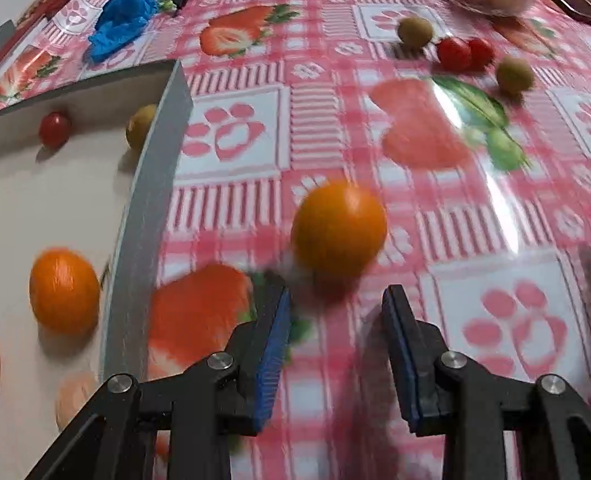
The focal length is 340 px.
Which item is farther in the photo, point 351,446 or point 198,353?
point 198,353

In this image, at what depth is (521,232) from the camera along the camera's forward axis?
0.432ft

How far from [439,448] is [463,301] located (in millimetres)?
59

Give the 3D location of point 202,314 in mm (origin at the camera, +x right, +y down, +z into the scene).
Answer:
(-38, 30, 133)

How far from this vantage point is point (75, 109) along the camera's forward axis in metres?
0.181

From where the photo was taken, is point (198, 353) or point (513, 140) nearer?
point (198, 353)

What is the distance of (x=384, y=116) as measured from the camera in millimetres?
172

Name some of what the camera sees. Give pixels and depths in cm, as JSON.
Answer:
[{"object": "red tomato", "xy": [53, 129], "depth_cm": 17.6}, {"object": "orange", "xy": [338, 228], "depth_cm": 11.0}, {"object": "white tray", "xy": [143, 210], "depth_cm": 13.0}, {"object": "blue cloth", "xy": [121, 16], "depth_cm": 26.2}]

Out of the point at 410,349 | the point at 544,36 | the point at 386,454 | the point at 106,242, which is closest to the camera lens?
the point at 410,349

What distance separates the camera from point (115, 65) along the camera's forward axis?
23.6cm

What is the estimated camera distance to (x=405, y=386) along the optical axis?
0.074m

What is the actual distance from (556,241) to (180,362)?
0.175 metres

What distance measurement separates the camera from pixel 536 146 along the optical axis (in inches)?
6.04

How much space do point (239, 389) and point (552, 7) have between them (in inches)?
18.95

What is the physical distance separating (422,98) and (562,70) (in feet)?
0.496

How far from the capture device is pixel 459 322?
11.9cm

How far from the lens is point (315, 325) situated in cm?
12.6

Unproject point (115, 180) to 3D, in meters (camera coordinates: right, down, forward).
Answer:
(-0.100, -0.030, 0.167)
